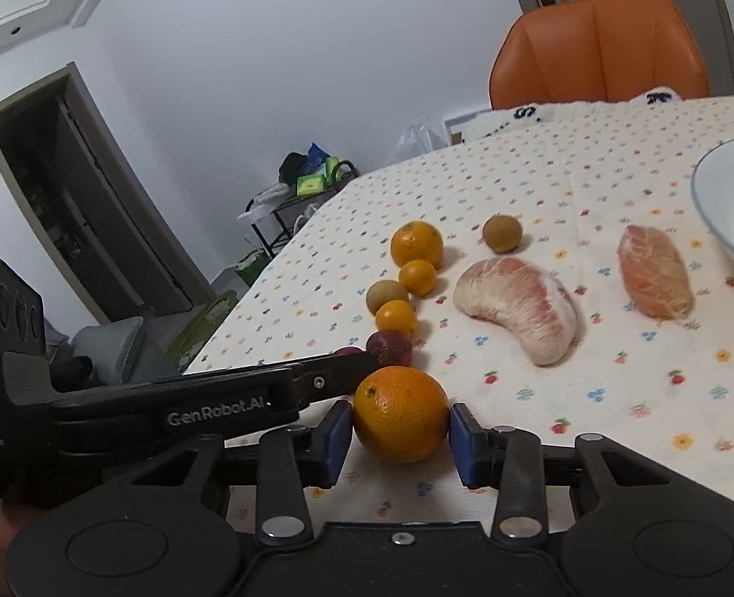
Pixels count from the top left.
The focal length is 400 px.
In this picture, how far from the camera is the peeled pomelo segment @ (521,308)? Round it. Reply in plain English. It's 19 cm away.
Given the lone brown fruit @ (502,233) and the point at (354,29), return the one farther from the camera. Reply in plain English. That's the point at (354,29).
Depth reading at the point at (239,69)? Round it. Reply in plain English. 178 cm or so.
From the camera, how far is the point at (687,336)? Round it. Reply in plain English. Looks like 14 cm.
